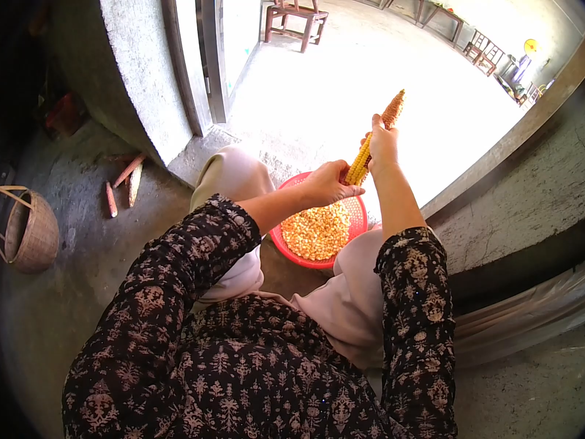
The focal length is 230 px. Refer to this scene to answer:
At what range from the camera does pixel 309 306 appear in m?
0.404

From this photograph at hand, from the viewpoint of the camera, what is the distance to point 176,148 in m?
0.842

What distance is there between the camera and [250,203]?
1.019 ft

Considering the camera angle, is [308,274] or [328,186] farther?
[308,274]

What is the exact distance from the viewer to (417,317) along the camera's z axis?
0.708 feet

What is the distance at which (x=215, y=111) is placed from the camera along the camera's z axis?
2.767 feet

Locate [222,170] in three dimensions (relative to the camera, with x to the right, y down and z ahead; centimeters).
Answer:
(-10.9, -7.6, 33.1)

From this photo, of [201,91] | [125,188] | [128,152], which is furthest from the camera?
[128,152]

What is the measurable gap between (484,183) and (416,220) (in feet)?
0.945

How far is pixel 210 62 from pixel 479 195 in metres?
0.907

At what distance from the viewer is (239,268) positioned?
37.9 centimetres

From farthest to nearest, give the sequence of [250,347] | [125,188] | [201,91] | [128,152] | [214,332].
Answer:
[128,152] → [125,188] → [201,91] → [214,332] → [250,347]

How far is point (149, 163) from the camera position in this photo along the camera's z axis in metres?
0.887

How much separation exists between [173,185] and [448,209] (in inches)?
40.24

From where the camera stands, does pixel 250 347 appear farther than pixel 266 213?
No

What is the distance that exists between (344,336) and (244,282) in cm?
20.0

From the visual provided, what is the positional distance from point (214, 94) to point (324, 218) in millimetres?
645

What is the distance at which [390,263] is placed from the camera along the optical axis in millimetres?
263

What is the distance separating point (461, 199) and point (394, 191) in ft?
1.040

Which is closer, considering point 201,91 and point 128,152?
point 201,91

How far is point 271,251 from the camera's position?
31.87 inches

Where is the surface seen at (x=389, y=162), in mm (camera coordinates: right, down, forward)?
(139, -82, 295)

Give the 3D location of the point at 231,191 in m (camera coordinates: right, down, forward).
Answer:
(-0.093, -0.042, 0.332)
